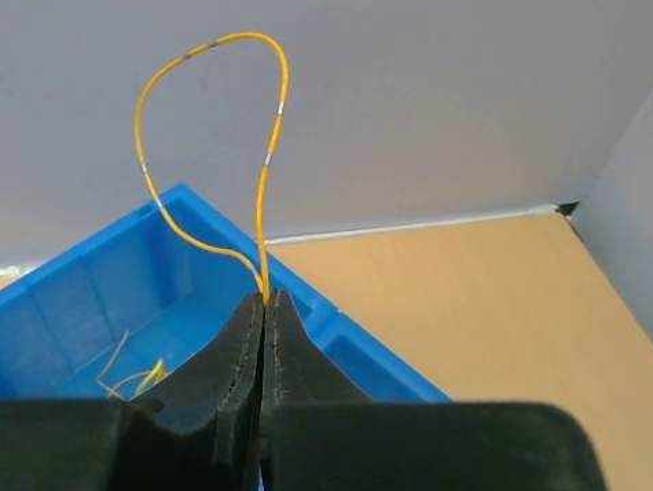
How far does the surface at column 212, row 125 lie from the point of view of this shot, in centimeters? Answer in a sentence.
The surface at column 212, row 125 sits 39.7 centimeters from the camera.
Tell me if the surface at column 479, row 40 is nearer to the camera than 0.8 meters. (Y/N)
Y
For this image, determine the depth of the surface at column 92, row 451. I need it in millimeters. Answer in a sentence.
The depth of the surface at column 92, row 451 is 32 millimeters.
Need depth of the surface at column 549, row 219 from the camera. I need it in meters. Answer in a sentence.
The surface at column 549, row 219 appears at a camera distance of 0.562 meters.
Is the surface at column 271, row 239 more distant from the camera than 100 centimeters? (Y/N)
N
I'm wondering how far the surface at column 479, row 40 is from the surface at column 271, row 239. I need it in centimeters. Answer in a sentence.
The 3D distance between the surface at column 271, row 239 and the surface at column 479, row 40 comes to 24.2 centimeters.
